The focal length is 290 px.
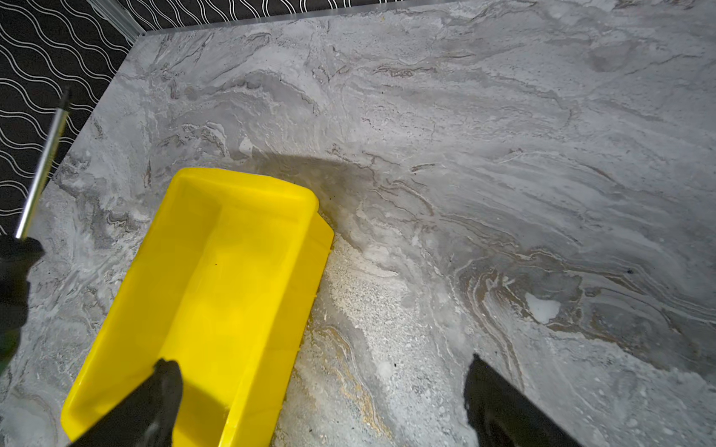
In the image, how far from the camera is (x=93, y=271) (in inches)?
15.09

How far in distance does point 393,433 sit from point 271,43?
495 mm

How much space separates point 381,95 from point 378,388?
0.285 meters

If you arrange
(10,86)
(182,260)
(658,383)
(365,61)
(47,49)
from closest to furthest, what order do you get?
(658,383) → (182,260) → (365,61) → (10,86) → (47,49)

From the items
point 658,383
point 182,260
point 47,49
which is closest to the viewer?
point 658,383

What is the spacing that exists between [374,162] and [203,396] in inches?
11.18

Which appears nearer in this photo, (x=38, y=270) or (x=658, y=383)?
(x=658, y=383)

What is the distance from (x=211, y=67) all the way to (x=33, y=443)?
1.796ft

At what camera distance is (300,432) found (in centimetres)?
24.4

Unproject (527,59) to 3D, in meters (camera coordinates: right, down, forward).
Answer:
(0.166, -0.154, 0.301)

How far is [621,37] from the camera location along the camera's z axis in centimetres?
28.2

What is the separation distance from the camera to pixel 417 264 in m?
0.264

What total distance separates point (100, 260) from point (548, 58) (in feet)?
1.993

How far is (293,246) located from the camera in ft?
0.719

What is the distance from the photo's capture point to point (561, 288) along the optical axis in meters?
0.232

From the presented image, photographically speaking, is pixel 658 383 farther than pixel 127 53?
No

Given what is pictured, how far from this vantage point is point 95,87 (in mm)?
589

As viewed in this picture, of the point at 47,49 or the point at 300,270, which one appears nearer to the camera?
the point at 300,270

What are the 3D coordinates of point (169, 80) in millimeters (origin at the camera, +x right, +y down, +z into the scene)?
(-352, -250, 489)

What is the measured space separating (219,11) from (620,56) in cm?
61.4

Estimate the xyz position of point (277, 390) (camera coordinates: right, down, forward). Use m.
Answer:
(-0.068, 0.130, 0.236)

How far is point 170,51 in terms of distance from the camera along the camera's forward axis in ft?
1.726

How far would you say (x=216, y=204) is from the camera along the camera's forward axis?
0.331 m
